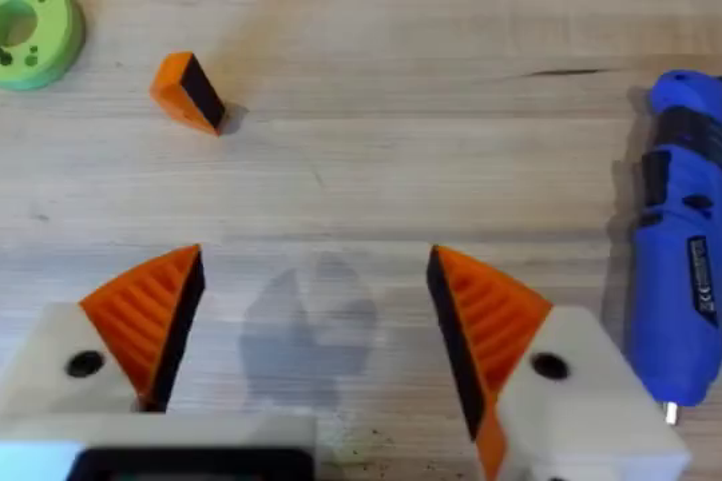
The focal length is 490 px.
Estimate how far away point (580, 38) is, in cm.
34.6
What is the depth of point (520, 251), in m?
0.328
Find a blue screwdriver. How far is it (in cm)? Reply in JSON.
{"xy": [685, 307], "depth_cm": 27.8}
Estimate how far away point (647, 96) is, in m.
0.337
